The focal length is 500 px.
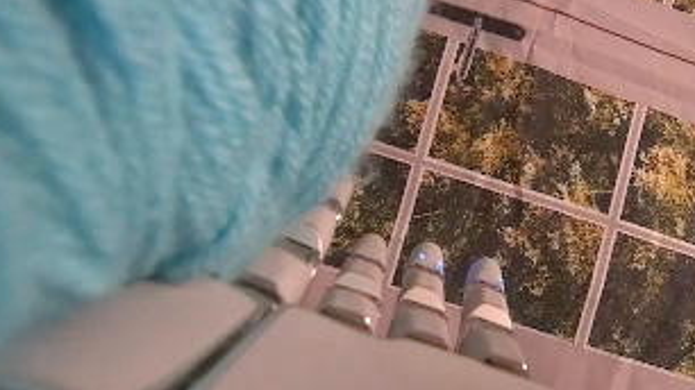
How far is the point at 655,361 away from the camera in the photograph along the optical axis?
0.43m

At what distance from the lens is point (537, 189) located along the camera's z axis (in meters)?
0.47

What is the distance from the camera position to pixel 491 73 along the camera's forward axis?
1.591 ft

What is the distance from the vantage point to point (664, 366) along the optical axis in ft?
1.41

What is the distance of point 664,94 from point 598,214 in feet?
0.44

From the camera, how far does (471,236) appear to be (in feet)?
1.57

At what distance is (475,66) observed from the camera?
0.49 meters

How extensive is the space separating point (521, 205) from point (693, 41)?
0.792 feet

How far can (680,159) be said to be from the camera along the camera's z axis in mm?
442

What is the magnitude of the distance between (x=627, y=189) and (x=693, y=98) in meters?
0.11

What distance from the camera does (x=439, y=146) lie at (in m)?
0.49

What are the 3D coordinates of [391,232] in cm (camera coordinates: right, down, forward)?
(4.6, 3.4, 49.4)

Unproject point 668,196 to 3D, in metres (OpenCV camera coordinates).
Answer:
(0.319, 0.000, 0.441)

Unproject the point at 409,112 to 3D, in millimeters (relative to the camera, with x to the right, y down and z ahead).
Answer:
(64, -75, 500)

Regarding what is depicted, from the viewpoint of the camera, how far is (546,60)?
18.68 inches
